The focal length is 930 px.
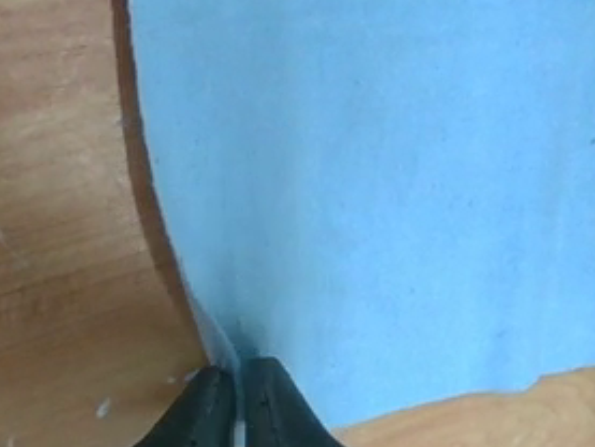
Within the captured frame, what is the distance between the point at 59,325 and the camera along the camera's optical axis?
135 millimetres

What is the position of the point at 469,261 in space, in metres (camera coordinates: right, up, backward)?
(0.031, -0.007, -0.169)

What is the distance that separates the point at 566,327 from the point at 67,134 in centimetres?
10.9

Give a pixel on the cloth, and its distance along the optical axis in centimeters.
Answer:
[471, 54], 15.6 centimeters

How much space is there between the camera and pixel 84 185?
0.429 feet

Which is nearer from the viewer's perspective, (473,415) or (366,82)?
(366,82)

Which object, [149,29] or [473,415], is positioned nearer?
[149,29]

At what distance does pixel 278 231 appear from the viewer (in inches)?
5.83

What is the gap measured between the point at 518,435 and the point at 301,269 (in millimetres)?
69

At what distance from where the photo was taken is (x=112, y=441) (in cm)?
14.6

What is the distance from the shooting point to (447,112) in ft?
0.516

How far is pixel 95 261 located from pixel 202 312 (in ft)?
0.067

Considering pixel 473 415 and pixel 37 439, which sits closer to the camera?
pixel 37 439

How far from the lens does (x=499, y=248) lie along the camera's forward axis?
0.172 m

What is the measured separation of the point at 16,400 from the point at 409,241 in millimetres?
70

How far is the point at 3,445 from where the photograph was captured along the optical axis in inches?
5.37

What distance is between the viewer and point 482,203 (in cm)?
16.6

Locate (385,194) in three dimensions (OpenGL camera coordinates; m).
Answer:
(0.014, 0.005, -0.156)
